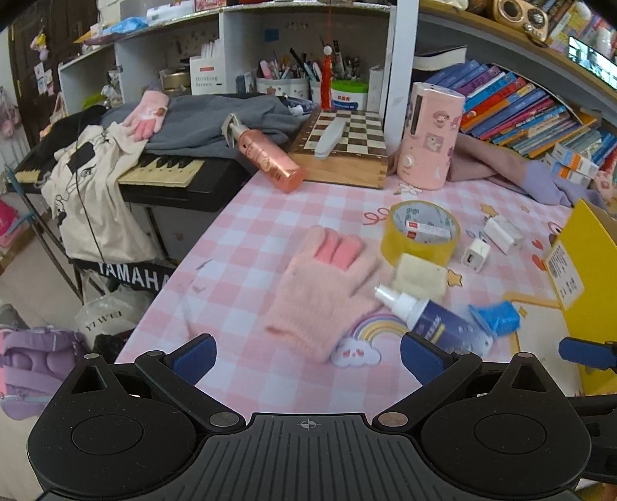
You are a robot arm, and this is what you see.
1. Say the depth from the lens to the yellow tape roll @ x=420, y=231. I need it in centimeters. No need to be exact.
30cm
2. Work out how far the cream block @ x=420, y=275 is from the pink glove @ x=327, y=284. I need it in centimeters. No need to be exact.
9cm
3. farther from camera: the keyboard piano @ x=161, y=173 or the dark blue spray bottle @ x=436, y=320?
The keyboard piano
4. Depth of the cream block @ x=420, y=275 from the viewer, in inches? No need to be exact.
10in
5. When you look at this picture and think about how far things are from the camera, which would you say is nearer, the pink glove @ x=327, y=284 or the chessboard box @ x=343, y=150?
The pink glove
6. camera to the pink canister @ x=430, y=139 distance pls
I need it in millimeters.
362mm
